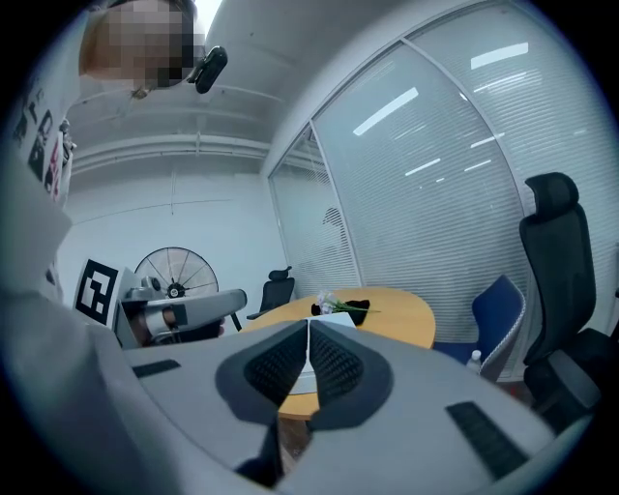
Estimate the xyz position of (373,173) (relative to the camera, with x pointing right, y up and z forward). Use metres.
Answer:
(0.421, 0.506, 0.881)

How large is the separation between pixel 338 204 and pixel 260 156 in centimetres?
165.1

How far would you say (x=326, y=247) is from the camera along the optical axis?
1354 millimetres

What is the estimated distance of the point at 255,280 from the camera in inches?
71.75

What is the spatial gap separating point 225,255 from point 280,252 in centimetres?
75.0

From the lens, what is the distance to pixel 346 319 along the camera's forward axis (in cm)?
52.8

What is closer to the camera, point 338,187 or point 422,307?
point 422,307

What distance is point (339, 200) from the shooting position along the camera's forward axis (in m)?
1.133

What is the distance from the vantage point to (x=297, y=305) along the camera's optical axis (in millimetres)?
1020

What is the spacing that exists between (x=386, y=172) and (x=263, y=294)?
68.79 inches

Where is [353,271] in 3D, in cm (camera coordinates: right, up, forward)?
(33.9, -19.0, 114.7)

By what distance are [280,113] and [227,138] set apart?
78.8 cm

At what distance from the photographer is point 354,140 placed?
925 mm

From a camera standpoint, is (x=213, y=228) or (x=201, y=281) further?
(x=213, y=228)

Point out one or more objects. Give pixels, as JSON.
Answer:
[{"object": "folder", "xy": [334, 320]}]

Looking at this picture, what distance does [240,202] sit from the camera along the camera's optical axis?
1.938 metres

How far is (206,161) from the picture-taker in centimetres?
174.0
